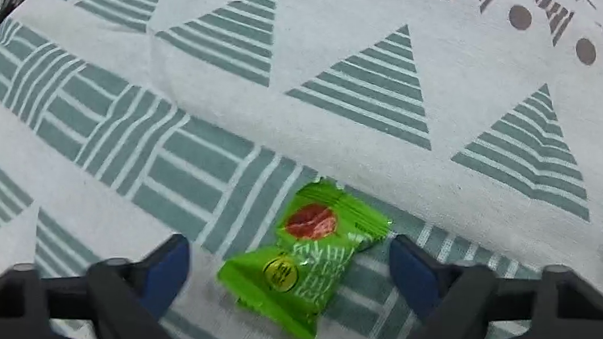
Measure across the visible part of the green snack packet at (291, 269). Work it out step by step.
True size ~ 5.8 cm
Edges: (259, 314), (346, 193)
Size in the image = sqrt((346 - 259)**2 + (314 - 193)**2) = 149 px
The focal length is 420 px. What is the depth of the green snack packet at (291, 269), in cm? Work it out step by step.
Distance from the camera = focal length * true size / size in the image = 420 * 5.8 / 149 = 16.3 cm
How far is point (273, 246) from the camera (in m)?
0.155
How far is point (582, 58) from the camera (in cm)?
19.8
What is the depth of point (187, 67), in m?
0.219
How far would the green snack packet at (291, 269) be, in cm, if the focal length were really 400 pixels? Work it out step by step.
Distance from the camera = focal length * true size / size in the image = 400 * 5.8 / 149 = 15.6 cm
